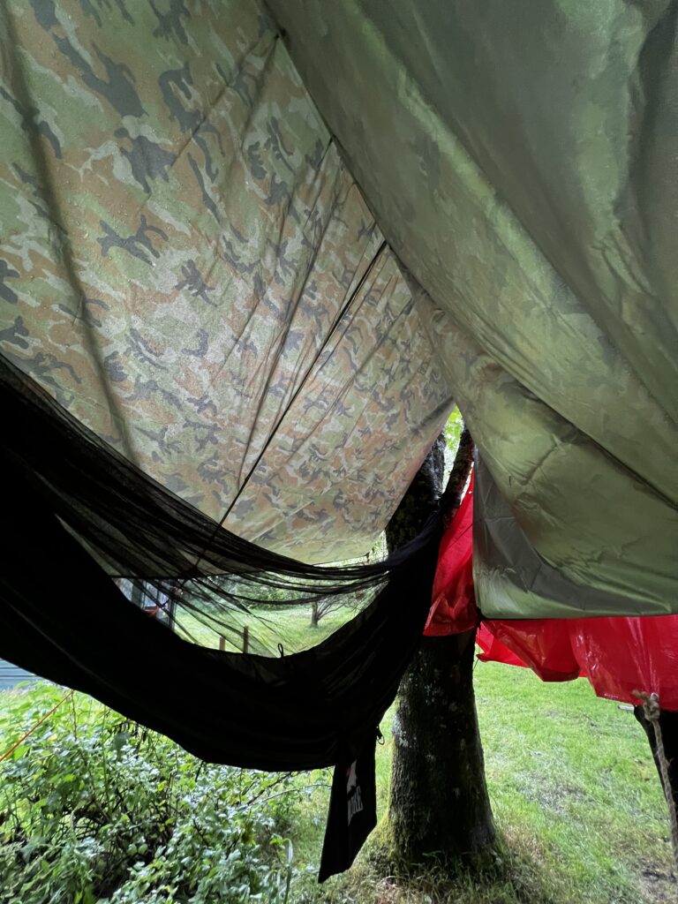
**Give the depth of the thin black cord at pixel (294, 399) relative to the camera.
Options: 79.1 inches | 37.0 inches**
37.0 inches

